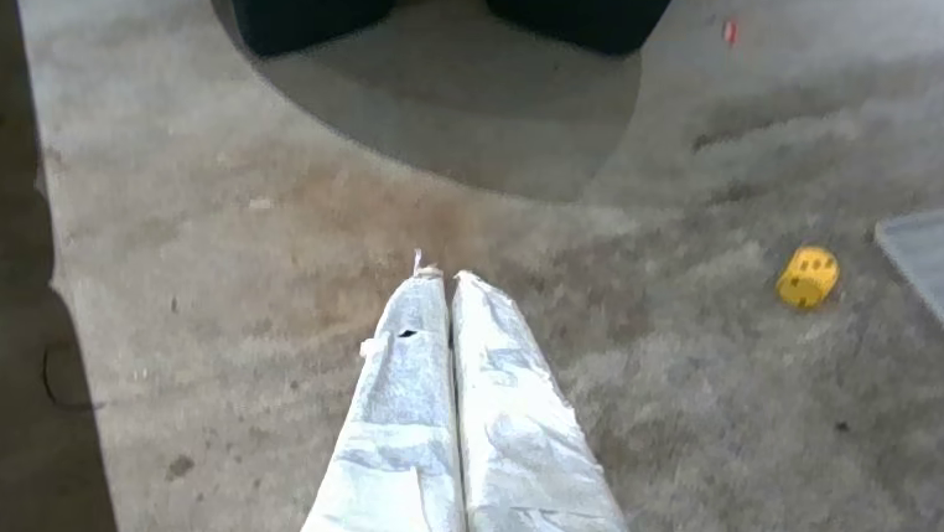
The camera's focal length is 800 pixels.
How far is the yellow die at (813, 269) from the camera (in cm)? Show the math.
True size ≈ 6.7 cm
Opposite edges: (792, 304), (825, 250)
Size in pixels = √((825 − 792)² + (304 − 250)²) = 63 px
Distance from the camera = focal length × true size ÷ size in pixels = 800 × 6.7 ÷ 63 = 85.1 cm
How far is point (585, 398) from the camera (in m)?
0.82
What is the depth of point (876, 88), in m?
1.13
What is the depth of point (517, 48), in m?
1.13
